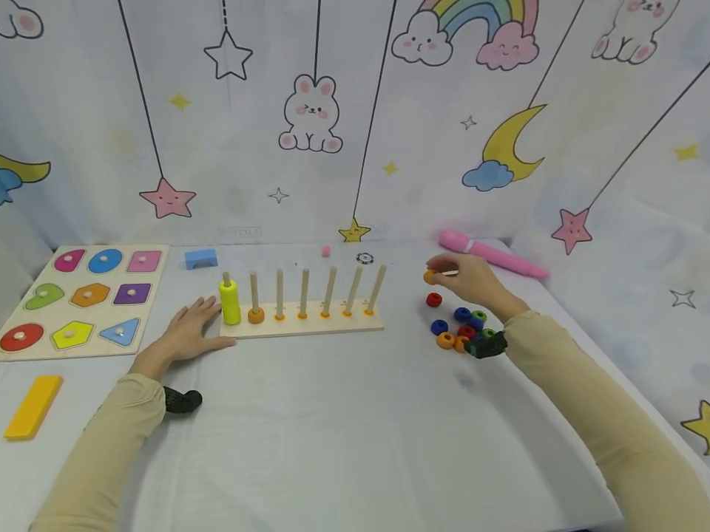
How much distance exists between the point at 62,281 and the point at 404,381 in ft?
2.093

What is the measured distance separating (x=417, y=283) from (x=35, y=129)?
0.745 meters

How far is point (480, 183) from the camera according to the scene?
2.563ft

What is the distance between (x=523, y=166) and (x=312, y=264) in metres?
0.494

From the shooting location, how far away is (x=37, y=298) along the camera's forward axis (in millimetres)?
550

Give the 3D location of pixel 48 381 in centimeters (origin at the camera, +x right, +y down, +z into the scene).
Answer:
(-43.7, 18.5, 45.0)

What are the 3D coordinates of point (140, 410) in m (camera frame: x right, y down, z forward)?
(-0.244, 0.184, 0.372)

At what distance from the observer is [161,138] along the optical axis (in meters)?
0.556

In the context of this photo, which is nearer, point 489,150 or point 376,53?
point 376,53

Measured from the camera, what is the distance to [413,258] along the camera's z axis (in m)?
0.819

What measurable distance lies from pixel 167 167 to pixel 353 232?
415 mm

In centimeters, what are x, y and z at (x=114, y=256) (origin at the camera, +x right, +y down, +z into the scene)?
(-49.1, -2.3, 65.8)

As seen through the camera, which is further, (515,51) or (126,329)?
(515,51)

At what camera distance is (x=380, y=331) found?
0.636 m

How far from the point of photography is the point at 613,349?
25.94 inches

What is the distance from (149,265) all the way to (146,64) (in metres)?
0.390

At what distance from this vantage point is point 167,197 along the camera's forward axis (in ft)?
2.070

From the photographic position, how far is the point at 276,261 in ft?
2.429

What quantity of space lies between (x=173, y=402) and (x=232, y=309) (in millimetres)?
166

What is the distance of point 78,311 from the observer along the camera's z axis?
547mm

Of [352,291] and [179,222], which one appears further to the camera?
[179,222]
